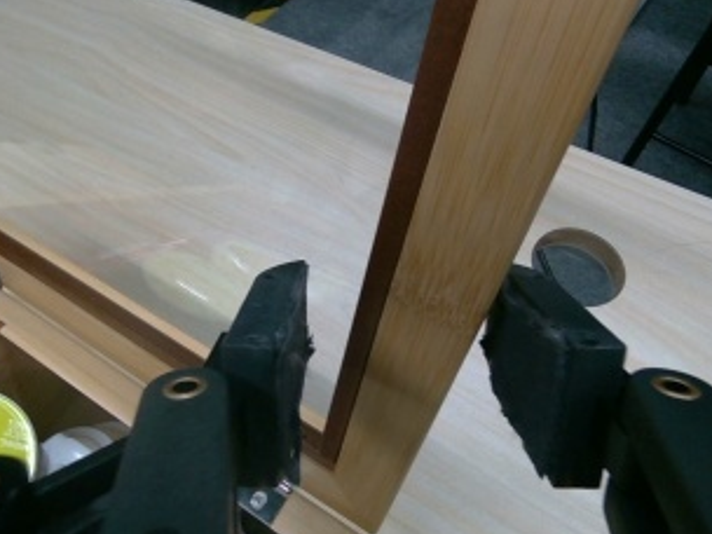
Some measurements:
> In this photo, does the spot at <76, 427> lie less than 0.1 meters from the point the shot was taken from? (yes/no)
No
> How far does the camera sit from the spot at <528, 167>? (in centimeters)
6.1 centimeters
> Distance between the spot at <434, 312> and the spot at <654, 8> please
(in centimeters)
174.4 centimeters
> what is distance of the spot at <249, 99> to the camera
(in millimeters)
348 millimeters
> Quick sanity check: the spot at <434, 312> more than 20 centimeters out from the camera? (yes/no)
No
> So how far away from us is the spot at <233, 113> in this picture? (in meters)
0.341 meters
